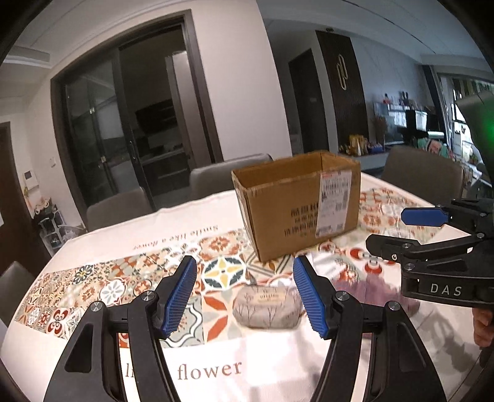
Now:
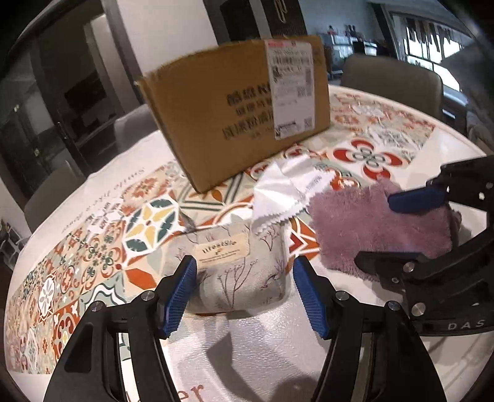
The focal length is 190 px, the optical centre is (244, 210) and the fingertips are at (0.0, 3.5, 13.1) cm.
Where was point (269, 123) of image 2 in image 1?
[313, 228]
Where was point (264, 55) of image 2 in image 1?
[318, 185]
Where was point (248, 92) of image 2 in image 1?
[304, 208]
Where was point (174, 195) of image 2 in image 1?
[243, 258]
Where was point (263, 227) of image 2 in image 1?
[294, 291]
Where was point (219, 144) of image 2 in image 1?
[281, 237]
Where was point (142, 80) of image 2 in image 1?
[243, 190]
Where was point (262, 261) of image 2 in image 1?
[289, 306]
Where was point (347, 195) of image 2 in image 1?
[348, 283]
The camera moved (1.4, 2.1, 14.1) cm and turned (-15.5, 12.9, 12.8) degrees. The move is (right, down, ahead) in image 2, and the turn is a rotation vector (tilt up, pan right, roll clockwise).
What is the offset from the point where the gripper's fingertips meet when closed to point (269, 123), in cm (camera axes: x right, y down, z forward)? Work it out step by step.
In image 1: (313, 228)
Lens distortion: too large to triangulate
Estimated depth ≈ 20.4 cm
Right of the camera ≈ 2.8 cm
Down from the camera ≈ -10.1 cm
Offset = (right, down, depth) - fingertips = (2.8, -10.1, 20.4) - (0.0, 3.5, 13.1) = (2.8, -13.6, 7.3) cm
Between the fingers? no
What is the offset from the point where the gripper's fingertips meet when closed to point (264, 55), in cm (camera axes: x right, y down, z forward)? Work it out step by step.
In image 1: (318, 185)
Lens distortion: too large to triangulate
Estimated depth ≈ 14.9 cm
Right of the camera ≈ 2.0 cm
Down from the camera ≈ -16.1 cm
Offset = (right, down, depth) - fingertips = (2.0, -16.1, 14.9) - (0.0, 3.5, 13.1) = (2.0, -19.6, 1.8) cm
Between the fingers? no
